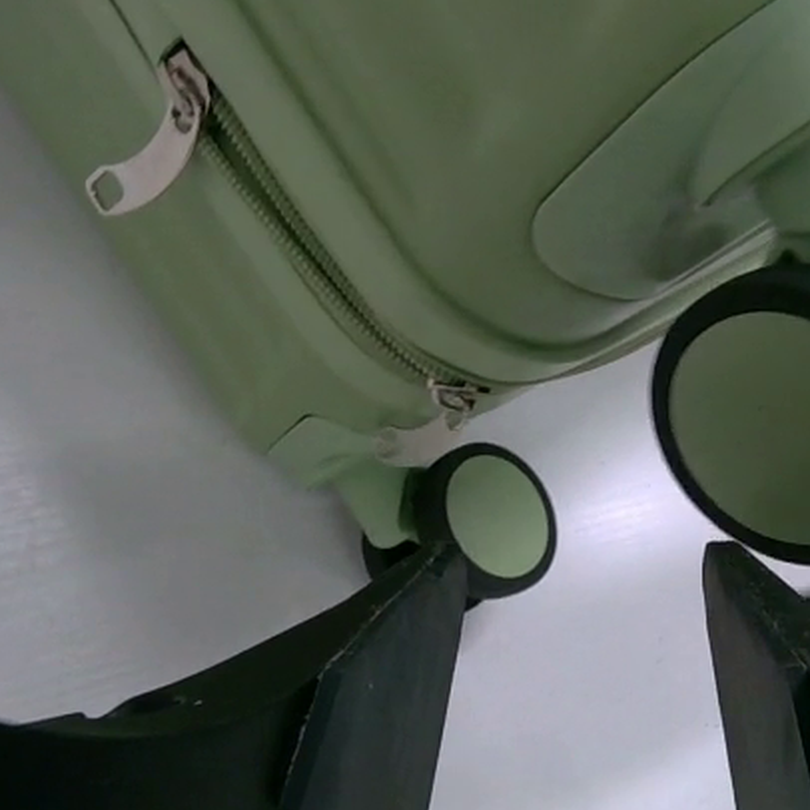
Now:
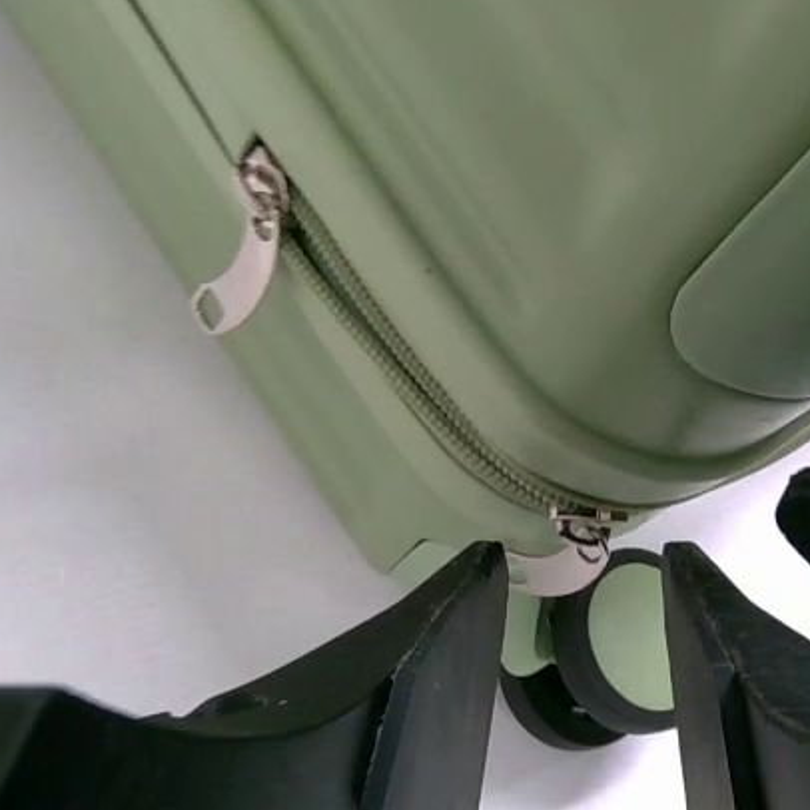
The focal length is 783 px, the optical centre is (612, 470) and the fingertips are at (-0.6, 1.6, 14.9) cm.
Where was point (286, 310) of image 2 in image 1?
[189, 199]
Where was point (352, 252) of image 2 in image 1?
[268, 152]
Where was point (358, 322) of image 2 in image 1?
[270, 213]
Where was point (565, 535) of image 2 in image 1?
[439, 402]
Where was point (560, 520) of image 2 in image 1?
[436, 389]
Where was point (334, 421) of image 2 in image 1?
[224, 305]
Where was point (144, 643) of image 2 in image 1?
[21, 505]
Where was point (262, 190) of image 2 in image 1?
[184, 88]
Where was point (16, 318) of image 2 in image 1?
out of view
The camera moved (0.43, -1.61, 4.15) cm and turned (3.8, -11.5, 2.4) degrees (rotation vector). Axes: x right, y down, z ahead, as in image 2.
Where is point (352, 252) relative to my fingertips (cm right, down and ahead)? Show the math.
Match in image 1: (268, 152)
Lens distortion: small
With the camera's turn undone = (268, 152) rotated by (-3.8, 11.5, -2.4) degrees = (437, 239)
Shift in x = 437 - 352 = 85 px
Pixels from centre = 437 - 612 = -175 px
Depth = (focal length * move right - pixels from centre * move ahead) / shift = (783 * 0.43 - (-175) * 4.15) / 85 = (336.69 - (-726.25)) / 85 = 1062.94 / 85 = 12.5 cm
Right of the camera = (x - centre x) * depth / focal length = (352 - 612) * 12.5 / 783 = -4.2 cm
Down from the camera = (y - centre y) * depth / focal length = (252 - 470) * 12.5 / 783 = -3.5 cm
From the fingertips = (right, down, depth) - fingertips = (-4.2, -3.5, 12.5) - (-0.6, 1.6, 14.9) = (-3.6, -5.1, -2.4) cm
Between the fingers? no
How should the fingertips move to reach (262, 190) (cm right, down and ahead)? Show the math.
Match in image 1: (184, 88)
Lens distortion: small
With the camera's turn undone = (184, 88) rotated by (-3.8, 11.5, -2.4) degrees = (366, 191)
Shift in x = 366 - 262 = 104 px
Pixels from centre = 366 - 612 = -246 px
Depth = (focal length * move right - pixels from centre * move ahead) / shift = (783 * 0.43 - (-246) * 4.15) / 104 = (336.69 - (-1020.9)) / 104 = 1357.59 / 104 = 13.1 cm
Right of the camera = (x - centre x) * depth / focal length = (262 - 612) * 13.1 / 783 = -5.9 cm
Down from the camera = (y - centre y) * depth / focal length = (190 - 470) * 13.1 / 783 = -4.7 cm
From the fingertips = (right, down, depth) - fingertips = (-5.9, -4.7, 13.1) - (-0.6, 1.6, 14.9) = (-5.3, -6.3, -1.8) cm
Between the fingers? no
